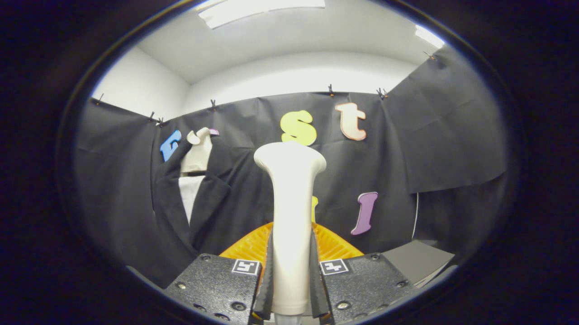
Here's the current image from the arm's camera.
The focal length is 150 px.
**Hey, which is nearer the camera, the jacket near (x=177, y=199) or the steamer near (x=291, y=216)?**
steamer

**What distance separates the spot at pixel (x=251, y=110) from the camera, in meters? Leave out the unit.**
0.842

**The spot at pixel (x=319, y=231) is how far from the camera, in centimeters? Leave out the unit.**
11.6

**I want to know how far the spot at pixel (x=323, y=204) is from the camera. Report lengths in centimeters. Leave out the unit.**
70.4

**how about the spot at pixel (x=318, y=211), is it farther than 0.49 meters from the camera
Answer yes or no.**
Yes

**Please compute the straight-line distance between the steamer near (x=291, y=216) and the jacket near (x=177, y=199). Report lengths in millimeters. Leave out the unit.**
336

